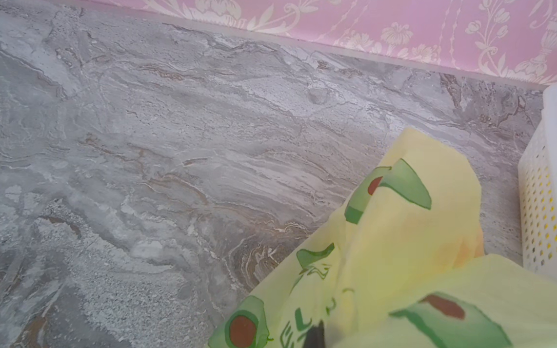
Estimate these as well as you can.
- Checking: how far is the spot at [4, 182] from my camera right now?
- 12.8 inches
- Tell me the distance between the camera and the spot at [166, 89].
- 16.0 inches
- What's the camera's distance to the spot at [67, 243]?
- 12.0 inches
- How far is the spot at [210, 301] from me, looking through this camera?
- 11.4 inches
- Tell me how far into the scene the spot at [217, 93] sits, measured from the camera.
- 16.3 inches
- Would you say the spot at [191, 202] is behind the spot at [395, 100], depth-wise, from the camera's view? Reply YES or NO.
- NO
